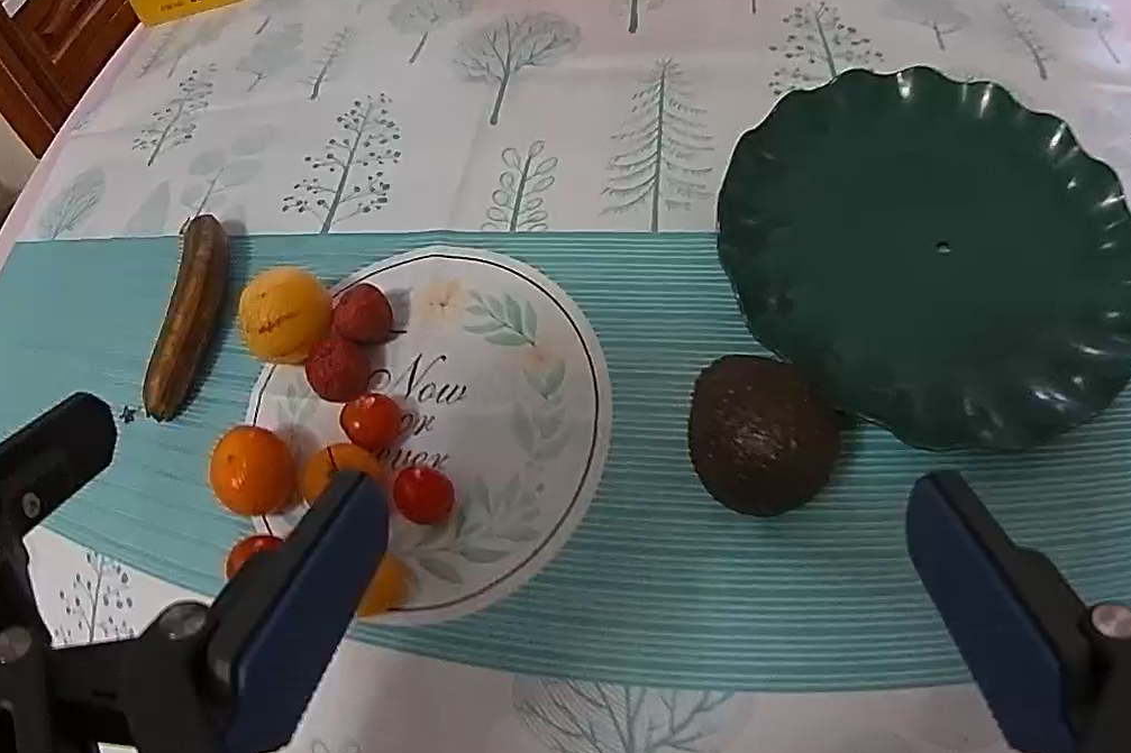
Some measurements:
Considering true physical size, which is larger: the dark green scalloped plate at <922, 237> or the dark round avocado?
The dark green scalloped plate.
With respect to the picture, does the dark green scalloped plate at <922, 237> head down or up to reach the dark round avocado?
Down.
